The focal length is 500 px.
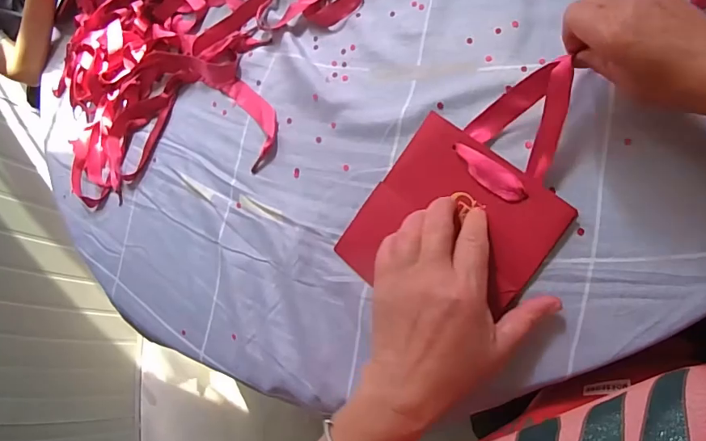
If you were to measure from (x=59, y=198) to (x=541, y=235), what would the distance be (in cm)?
64.1

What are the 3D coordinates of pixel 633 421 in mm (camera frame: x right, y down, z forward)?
(155, 123, 238)

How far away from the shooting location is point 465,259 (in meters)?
0.31

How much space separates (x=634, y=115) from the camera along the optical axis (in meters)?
0.32

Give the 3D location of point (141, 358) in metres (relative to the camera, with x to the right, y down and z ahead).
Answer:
(-0.840, 0.543, 1.770)

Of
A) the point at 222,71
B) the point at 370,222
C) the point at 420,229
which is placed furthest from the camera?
the point at 222,71

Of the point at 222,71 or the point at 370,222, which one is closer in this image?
the point at 370,222

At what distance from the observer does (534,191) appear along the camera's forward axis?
1.114ft

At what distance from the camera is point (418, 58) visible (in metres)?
0.41

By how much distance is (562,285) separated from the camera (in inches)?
12.83

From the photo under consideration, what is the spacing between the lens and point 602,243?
0.32 m

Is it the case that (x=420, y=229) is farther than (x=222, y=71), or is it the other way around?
(x=222, y=71)

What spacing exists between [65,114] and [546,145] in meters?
0.70

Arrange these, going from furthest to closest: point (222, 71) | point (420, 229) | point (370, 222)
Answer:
point (222, 71) → point (370, 222) → point (420, 229)

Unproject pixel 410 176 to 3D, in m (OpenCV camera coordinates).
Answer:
(0.044, -0.034, 0.385)

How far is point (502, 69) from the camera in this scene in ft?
1.23

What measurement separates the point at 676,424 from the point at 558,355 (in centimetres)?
11.4

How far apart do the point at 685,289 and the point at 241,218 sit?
380 millimetres

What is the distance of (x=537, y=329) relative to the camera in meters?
0.31

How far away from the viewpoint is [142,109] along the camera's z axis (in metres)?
0.56

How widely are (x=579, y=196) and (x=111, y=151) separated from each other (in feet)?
1.75

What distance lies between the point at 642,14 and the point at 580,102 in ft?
0.36
